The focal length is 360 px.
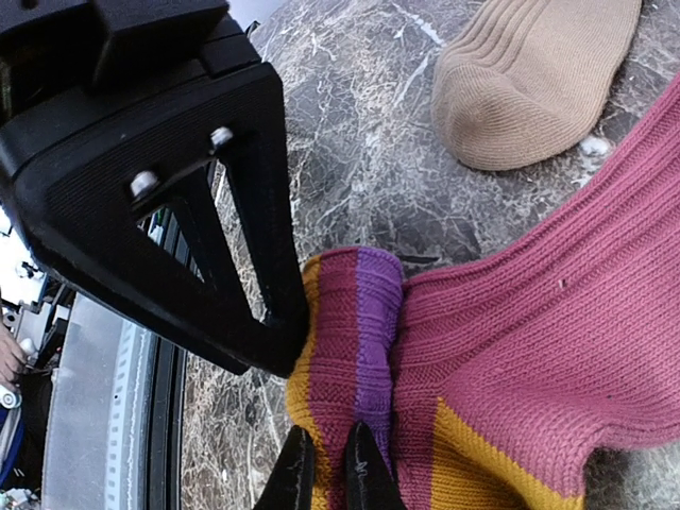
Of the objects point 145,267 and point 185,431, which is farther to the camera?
point 185,431

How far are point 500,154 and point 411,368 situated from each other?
69 mm

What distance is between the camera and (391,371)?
96 mm

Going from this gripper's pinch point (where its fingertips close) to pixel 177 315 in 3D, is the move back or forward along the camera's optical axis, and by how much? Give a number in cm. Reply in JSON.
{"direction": "back", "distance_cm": 2.5}

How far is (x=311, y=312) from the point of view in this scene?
0.325 ft

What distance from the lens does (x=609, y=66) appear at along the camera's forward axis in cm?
8.1

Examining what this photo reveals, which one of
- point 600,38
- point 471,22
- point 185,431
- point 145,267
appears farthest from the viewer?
point 185,431

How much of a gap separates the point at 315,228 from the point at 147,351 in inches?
6.50

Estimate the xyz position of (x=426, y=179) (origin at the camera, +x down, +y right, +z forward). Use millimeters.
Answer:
(-27, 34, 125)

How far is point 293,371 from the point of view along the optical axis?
0.308ft

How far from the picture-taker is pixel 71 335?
1.559 ft

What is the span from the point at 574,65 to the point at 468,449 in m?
0.119

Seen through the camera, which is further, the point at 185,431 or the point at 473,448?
the point at 185,431

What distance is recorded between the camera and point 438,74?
0.125 m

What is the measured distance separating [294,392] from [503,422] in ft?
0.168

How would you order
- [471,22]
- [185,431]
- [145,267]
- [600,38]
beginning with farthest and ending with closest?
1. [185,431]
2. [471,22]
3. [600,38]
4. [145,267]

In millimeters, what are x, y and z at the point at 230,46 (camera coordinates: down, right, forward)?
(-49, -23, 73)

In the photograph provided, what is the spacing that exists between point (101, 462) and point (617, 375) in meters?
0.337

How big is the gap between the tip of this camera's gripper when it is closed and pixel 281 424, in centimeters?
3.9

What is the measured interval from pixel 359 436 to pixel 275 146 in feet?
0.234

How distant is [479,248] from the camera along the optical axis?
101mm

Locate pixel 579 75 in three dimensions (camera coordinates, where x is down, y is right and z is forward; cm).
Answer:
(-5.8, 8.0, 8.8)

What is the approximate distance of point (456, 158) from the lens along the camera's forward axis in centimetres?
11.9

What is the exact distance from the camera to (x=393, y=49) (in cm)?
17.1

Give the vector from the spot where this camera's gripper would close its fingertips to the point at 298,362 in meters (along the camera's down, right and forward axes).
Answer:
(-0.023, -0.009, 0.001)

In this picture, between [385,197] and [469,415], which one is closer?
[469,415]

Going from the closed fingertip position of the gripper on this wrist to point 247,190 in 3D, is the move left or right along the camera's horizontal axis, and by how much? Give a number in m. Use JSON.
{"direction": "left", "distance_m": 0.021}
